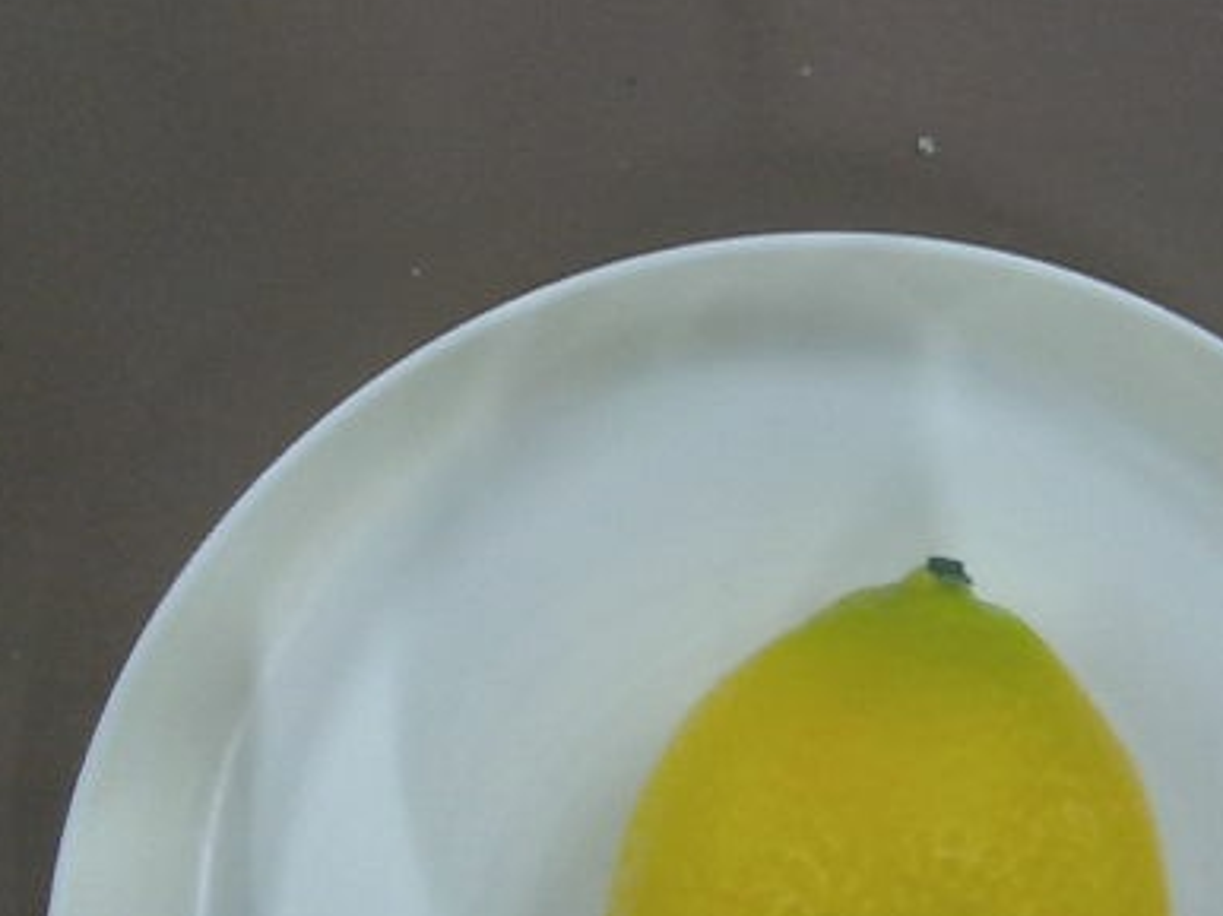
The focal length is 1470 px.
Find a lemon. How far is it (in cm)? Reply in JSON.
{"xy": [891, 870], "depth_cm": 14.5}
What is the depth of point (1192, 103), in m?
0.195
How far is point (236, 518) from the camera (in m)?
0.173
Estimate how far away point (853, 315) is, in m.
0.183
